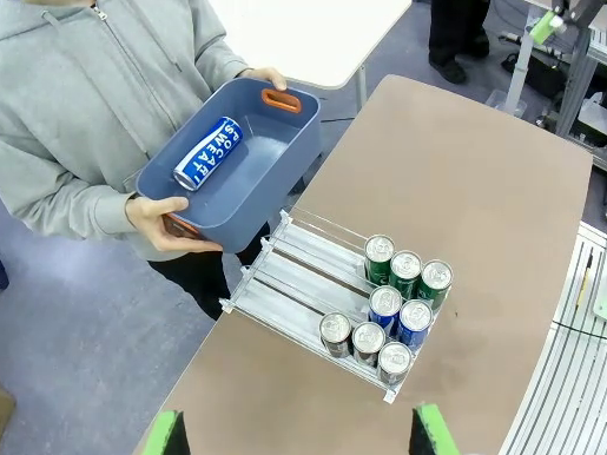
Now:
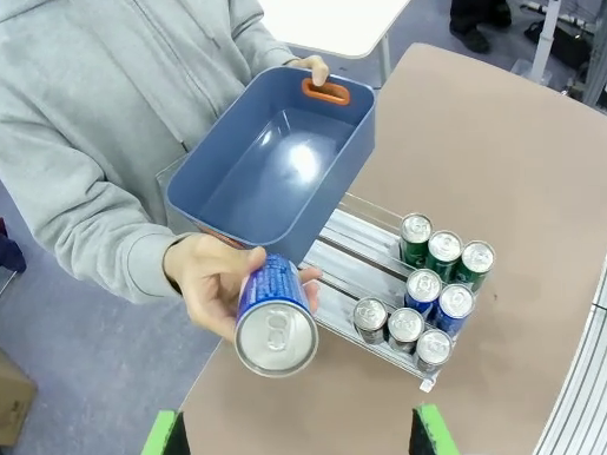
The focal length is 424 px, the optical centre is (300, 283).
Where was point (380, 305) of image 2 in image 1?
[344, 319]
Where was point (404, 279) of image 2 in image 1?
[368, 296]
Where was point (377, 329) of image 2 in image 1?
[342, 341]
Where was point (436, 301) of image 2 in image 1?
[397, 315]
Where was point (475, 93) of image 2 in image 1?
[443, 123]
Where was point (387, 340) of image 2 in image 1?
[352, 353]
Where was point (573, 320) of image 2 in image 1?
[533, 335]
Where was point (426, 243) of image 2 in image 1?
[388, 262]
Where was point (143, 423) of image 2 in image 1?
[119, 441]
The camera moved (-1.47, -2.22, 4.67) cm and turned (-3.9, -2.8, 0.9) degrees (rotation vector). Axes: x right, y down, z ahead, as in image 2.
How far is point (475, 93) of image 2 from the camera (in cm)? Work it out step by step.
In image 1: (443, 123)
Lens distortion: too large to triangulate
Depth ≈ 86.0 cm
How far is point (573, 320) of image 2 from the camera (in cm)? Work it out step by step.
In image 1: (533, 335)
Lens distortion: too large to triangulate
Depth ≈ 66.4 cm
